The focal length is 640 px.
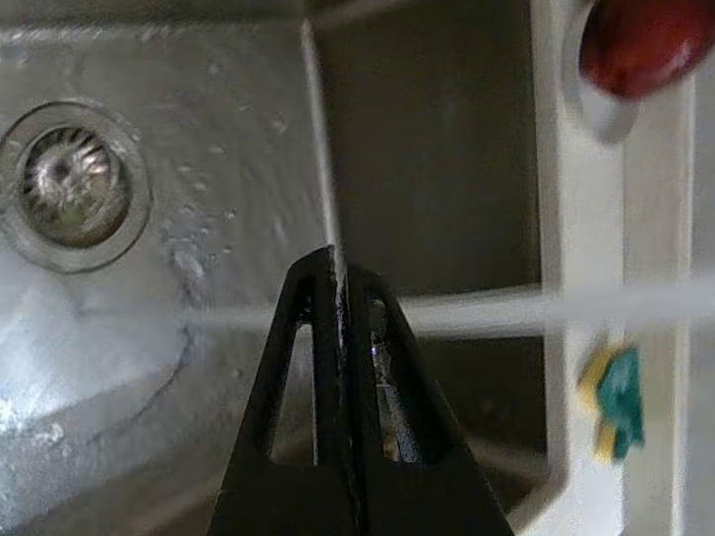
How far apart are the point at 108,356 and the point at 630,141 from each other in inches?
18.13

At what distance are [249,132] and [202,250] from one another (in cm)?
11.5

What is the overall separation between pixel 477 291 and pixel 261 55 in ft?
0.917

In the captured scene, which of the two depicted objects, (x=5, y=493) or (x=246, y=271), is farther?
(x=246, y=271)

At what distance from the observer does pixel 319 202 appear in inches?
24.84

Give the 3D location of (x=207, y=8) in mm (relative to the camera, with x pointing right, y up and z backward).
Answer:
(-113, 192, -472)

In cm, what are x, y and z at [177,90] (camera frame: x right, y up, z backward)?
(-14.5, 14.2, -50.5)

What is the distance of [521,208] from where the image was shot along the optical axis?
0.529 metres

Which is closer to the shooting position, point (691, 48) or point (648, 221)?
point (691, 48)

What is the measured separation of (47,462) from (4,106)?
0.257 meters

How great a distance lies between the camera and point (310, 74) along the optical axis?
61.5cm

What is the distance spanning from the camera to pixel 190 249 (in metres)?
0.525

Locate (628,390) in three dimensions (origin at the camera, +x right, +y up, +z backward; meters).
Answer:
(0.223, -0.104, -0.562)

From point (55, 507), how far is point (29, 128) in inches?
11.04

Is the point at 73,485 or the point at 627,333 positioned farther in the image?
the point at 627,333

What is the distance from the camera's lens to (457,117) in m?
0.546

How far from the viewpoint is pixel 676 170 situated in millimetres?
552

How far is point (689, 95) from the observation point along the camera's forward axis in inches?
21.42

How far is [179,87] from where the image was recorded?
50.6 centimetres

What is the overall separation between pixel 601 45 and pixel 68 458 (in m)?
0.490

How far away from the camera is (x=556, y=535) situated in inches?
19.77
